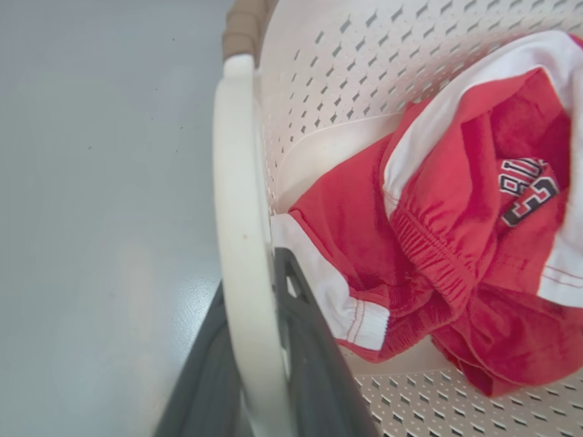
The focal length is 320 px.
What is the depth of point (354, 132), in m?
0.216
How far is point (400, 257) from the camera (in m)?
0.184
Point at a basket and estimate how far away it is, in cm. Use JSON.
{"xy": [339, 54], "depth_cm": 15.1}
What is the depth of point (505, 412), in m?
0.163
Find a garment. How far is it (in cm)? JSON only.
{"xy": [459, 238], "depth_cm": 15.3}
